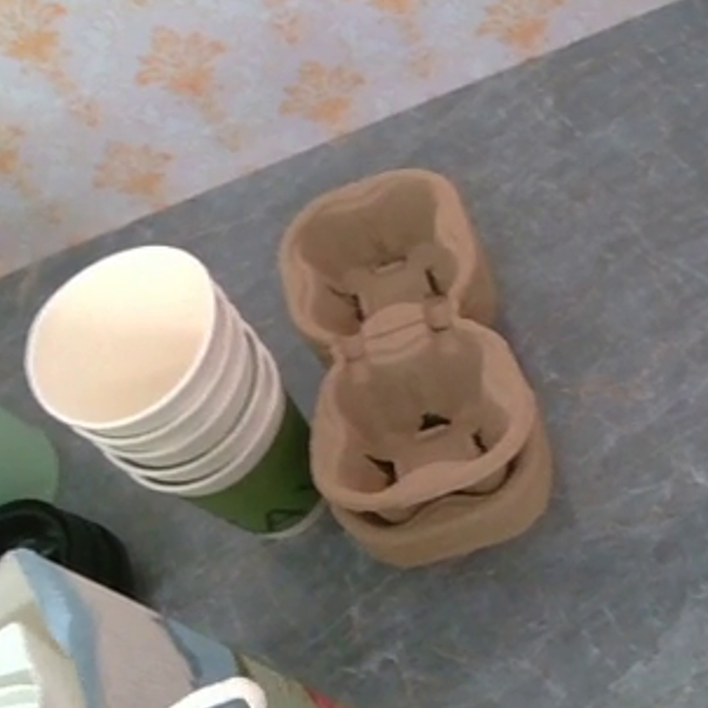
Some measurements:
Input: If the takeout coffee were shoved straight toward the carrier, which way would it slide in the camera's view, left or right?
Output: right
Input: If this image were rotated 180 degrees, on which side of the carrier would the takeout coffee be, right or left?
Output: right
